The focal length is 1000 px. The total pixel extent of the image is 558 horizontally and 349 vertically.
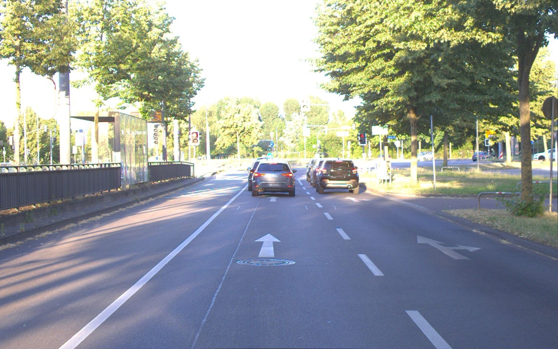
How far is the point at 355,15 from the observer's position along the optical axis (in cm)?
4025

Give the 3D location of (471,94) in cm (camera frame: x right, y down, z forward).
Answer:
(799, -314, 4092)

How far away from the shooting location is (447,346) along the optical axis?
8.19m

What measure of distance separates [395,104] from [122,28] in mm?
14776

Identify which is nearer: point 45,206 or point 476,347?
point 476,347

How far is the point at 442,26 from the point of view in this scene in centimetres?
2167

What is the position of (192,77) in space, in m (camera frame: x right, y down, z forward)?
(-3.63, -3.99, 42.70)

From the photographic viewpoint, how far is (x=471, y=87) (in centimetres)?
4125

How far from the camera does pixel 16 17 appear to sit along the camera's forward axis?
22.5 m

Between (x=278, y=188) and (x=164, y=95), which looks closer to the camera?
(x=278, y=188)

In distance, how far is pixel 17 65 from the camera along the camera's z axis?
2407cm

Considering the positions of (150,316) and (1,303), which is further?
(1,303)

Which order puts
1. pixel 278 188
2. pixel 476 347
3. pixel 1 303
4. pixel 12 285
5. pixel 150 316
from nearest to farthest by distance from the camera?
pixel 476 347, pixel 150 316, pixel 1 303, pixel 12 285, pixel 278 188

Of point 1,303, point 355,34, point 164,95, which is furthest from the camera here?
point 164,95

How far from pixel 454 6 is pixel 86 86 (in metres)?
15.4

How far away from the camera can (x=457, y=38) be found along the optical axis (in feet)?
68.0

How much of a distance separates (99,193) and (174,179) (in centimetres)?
1879

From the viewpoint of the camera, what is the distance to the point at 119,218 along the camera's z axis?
25.1m

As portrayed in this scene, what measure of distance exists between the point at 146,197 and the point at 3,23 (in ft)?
38.8

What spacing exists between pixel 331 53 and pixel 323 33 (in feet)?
3.57

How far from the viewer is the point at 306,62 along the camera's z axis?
147 ft

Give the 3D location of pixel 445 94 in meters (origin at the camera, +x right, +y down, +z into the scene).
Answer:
(6.85, -3.10, 40.50)

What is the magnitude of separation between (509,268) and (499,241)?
191 inches
